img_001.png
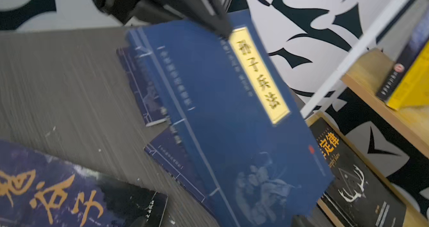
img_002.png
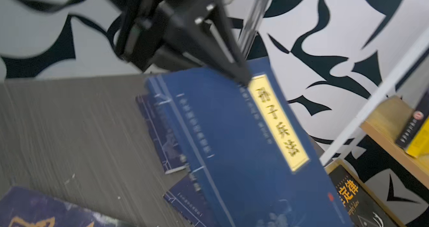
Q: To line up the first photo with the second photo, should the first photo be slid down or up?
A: Down.
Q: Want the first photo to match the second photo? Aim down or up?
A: Up.
